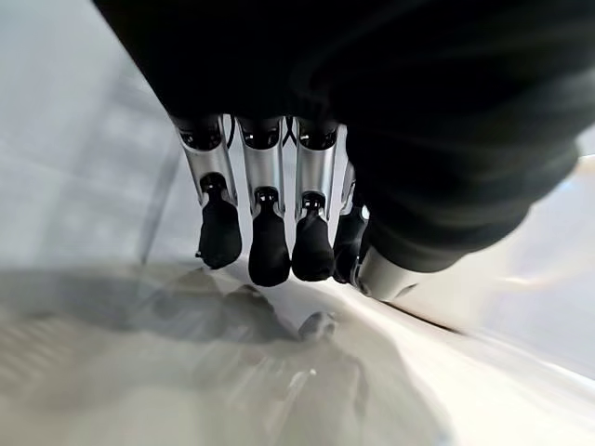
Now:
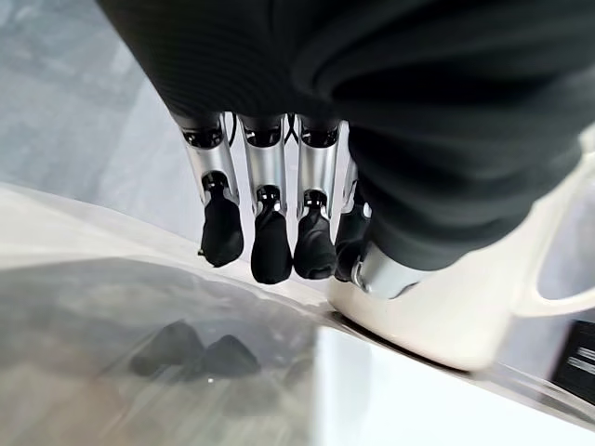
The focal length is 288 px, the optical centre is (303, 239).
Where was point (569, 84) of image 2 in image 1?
on the gripper
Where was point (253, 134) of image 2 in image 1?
on the gripper
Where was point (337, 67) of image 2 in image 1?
on the gripper
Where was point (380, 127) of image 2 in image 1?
on the gripper
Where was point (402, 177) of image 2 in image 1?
on the gripper
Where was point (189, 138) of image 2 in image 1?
on the gripper
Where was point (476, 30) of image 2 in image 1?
on the gripper
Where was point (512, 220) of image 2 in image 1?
on the gripper
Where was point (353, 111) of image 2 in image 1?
on the gripper
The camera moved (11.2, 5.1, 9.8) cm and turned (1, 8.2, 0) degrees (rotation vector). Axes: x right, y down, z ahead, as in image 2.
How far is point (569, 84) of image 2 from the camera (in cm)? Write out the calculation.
Same point in image 1: it moves with the camera, so can't triangulate
Estimated depth ≈ 4.2 cm
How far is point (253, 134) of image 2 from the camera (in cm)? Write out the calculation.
Same point in image 1: it moves with the camera, so can't triangulate
Estimated depth ≈ 12.4 cm
